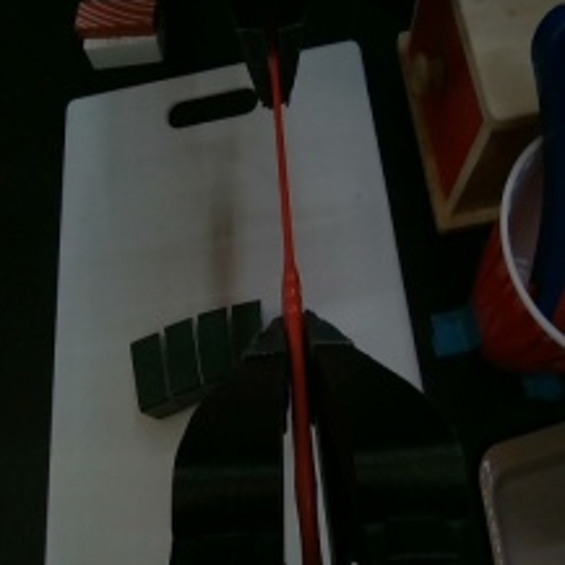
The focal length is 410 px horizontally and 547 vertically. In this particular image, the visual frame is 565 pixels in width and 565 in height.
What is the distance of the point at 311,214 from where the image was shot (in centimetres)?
32.7

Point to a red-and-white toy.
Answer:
(118, 27)

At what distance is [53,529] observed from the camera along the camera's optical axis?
0.899 ft

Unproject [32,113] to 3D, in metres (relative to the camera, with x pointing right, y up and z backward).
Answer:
(-0.240, 0.122, -0.384)

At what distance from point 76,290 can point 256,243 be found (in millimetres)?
148

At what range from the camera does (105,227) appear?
340mm

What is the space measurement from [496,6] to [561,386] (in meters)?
0.189

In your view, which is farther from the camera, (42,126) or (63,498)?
(42,126)

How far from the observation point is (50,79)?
1.296 ft

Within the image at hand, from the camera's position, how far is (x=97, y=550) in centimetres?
26.8

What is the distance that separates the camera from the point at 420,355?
28.8 centimetres

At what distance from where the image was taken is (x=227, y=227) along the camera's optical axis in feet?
1.085

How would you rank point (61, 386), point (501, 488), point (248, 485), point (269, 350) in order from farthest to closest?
point (61, 386) → point (501, 488) → point (269, 350) → point (248, 485)

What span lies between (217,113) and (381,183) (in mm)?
151

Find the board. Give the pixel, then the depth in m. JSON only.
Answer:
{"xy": [191, 227], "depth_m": 0.333}

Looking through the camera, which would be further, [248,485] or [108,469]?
[108,469]

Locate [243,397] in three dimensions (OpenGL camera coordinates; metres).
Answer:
(-0.008, -0.018, -0.087)

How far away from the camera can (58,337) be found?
31.5 cm

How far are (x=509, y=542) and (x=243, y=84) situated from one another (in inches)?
13.08
